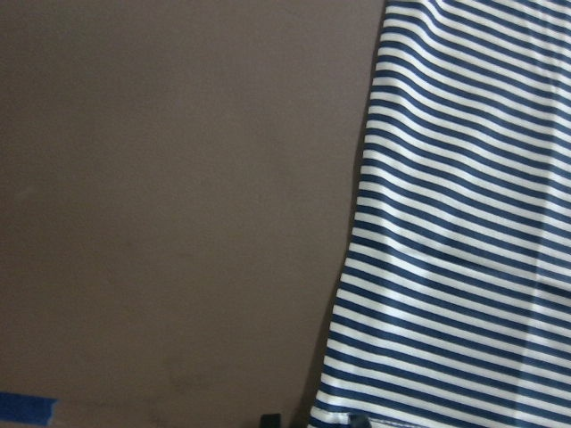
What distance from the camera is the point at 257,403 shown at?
16.0 cm

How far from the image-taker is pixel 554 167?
0.610ft

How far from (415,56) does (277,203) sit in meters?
0.089

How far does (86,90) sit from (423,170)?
0.141 meters

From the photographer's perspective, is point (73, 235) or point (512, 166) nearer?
point (73, 235)

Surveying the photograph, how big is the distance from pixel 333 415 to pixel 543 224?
0.400ft

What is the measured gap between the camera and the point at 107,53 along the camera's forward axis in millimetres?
165

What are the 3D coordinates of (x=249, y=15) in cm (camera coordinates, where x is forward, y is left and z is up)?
(17.2, 1.5, 8.3)

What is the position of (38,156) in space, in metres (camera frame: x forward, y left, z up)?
(0.159, 0.095, 0.023)

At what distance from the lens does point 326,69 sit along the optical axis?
174 mm

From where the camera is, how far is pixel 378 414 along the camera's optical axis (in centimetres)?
16.3

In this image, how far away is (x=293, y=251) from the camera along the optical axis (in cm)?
16.7

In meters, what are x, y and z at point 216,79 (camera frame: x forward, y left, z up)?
(0.169, 0.028, 0.056)

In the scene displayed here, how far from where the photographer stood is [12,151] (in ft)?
0.520

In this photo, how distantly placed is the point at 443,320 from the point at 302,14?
0.461ft

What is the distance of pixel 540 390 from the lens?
0.570 ft

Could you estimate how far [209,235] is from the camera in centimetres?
16.4

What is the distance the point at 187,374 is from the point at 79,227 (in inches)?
2.74

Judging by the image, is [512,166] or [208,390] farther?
[512,166]

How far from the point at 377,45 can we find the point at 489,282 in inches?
4.38
